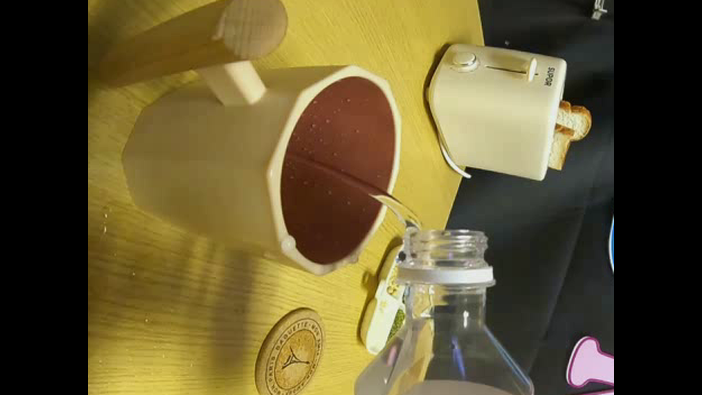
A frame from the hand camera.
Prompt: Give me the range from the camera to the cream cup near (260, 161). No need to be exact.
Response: 9 cm

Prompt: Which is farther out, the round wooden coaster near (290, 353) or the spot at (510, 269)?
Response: the spot at (510, 269)

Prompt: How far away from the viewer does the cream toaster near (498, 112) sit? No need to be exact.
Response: 41 cm

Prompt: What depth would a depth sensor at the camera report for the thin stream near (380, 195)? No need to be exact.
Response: 15 cm

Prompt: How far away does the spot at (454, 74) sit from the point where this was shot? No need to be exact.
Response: 42 cm

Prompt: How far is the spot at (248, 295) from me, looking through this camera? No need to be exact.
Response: 22 cm

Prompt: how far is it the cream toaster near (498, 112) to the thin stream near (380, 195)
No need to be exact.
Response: 33 cm

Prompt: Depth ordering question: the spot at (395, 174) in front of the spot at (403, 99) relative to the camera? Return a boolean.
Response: true

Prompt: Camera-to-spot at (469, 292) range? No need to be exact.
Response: 10 cm

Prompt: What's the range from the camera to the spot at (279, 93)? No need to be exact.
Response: 10 cm

